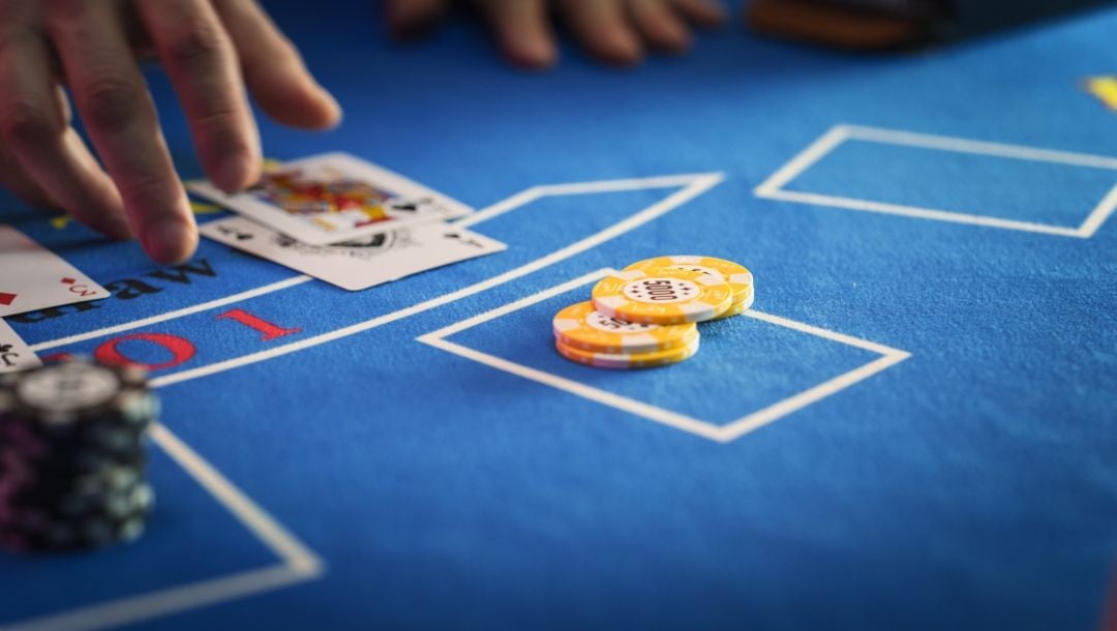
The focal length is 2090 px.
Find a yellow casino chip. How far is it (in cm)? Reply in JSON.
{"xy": [662, 296], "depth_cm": 58.3}
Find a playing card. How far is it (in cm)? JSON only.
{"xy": [358, 252], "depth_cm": 63.9}
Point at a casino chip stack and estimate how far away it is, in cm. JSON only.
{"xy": [652, 311], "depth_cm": 57.2}
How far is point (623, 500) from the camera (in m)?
0.502
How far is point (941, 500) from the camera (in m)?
0.503
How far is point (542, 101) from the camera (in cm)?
81.0
